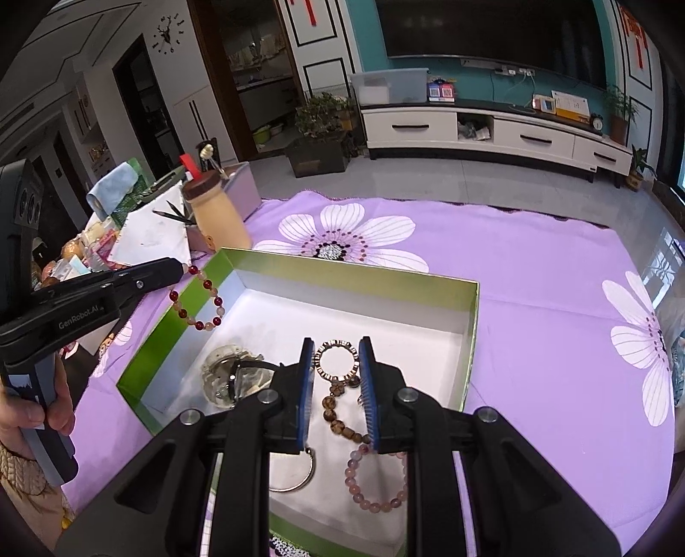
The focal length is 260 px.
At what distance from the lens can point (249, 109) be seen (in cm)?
244.1

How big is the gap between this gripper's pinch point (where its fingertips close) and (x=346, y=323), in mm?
139

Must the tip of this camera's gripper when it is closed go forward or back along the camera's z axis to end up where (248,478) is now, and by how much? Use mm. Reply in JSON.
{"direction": "back", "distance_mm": 83}

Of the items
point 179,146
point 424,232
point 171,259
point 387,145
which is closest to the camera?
point 171,259

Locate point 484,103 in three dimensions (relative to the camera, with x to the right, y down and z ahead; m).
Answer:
(0.956, -1.145, 1.238)

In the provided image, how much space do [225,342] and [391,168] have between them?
156.0 cm

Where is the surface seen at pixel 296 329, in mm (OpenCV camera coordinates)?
(-45, 54, 276)

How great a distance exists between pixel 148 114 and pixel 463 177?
4.126 m

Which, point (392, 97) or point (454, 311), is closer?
point (454, 311)

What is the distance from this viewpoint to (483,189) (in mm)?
1208

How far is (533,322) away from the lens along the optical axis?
0.705 ft

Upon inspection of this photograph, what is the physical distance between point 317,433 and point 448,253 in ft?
0.836

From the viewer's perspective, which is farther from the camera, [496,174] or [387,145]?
[387,145]

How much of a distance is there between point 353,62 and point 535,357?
2.023m

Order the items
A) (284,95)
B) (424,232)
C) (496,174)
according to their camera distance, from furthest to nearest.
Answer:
(284,95), (496,174), (424,232)

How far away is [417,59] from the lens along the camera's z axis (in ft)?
4.164

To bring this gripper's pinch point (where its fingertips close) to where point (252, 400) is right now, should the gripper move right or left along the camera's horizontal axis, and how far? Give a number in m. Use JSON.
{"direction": "left", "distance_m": 0.029}

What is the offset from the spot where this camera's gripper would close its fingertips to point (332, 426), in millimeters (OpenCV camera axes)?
(-6, 83, 61)

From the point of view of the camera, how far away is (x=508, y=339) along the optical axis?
8.37 inches

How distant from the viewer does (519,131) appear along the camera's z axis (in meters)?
1.141

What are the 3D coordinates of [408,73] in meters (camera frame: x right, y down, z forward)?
(0.412, -1.207, 1.161)

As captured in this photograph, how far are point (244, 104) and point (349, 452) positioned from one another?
3.204 metres

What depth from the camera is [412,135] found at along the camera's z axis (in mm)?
1449

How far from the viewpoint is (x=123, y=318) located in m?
0.361

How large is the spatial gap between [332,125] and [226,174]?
150.7 cm

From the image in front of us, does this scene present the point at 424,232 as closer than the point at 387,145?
Yes

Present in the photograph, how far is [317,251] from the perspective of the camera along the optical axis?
0.367 meters
